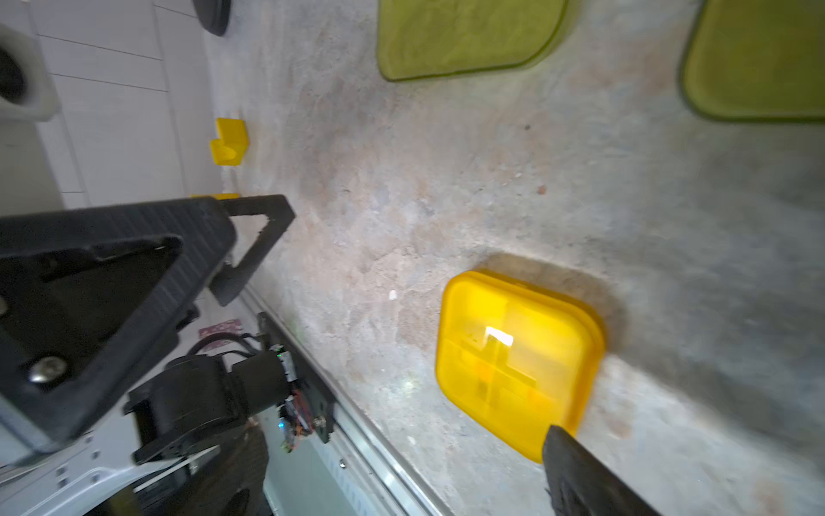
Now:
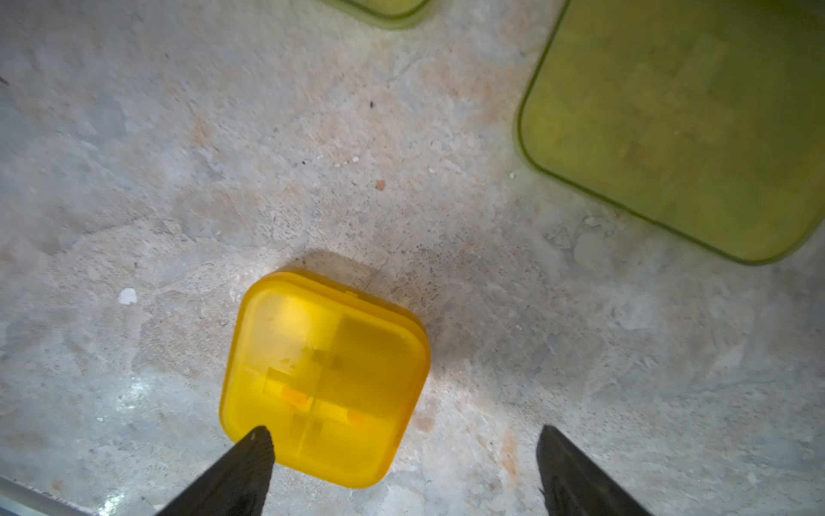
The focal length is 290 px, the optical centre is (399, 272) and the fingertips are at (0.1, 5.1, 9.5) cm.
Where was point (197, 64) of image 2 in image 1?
[418, 148]
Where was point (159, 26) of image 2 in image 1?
[401, 136]
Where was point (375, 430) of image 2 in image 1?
[544, 406]
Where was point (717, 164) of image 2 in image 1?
out of view
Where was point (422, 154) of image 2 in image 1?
[578, 151]
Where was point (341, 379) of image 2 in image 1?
[513, 354]
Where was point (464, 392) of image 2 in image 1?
[671, 400]
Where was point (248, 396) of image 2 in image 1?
[451, 362]
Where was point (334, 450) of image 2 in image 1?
[511, 416]
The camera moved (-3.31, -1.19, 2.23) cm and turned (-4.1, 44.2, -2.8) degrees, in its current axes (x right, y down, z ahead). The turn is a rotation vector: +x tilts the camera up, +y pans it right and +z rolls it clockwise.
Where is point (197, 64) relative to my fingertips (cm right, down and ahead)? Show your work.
In image 1: (418, 148)
Lens distortion: small
Corrected for the turn = (418, 148) rotated by (4.1, -44.2, 2.8) degrees = (157, 73)
Disparity in x = 157 − 197 = -40 px
Pixels from centre = 157 − 399 = -242 px
Depth = (focal length × move right − pixels from centre × move ahead) / disparity = (290 × (-3.31) − (-242) × 2.23) / (-40) = (-959.9 − (-539.66)) / (-40) = -420.24 / (-40) = 10.5 cm
Right of the camera ≈ -7.3 cm
Down from the camera ≈ -7.1 cm
Offset = (right, down, depth) − fingertips = (-7.3, -7.1, 10.5) − (0.1, 5.1, 9.5) = (-7.4, -12.2, 1.0) cm
Between the fingers? no
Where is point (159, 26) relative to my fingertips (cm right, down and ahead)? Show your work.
In image 1: (401, 136)
Lens distortion: small
Corrected for the turn = (401, 136) rotated by (4.1, -44.2, 2.8) degrees = (126, 43)
Disparity in x = 126 − 159 = -33 px
Pixels from centre = 126 − 399 = -273 px
Depth = (focal length × move right − pixels from centre × move ahead) / disparity = (290 × (-3.31) − (-273) × 2.23) / (-33) = (-959.9 − (-608.79)) / (-33) = -351.11 / (-33) = 10.6 cm
Right of the camera ≈ -8.8 cm
Down from the camera ≈ -8.4 cm
Offset = (right, down, depth) − fingertips = (-8.8, -8.4, 10.6) − (0.1, 5.1, 9.5) = (-8.9, -13.5, 1.1) cm
Between the fingers? no
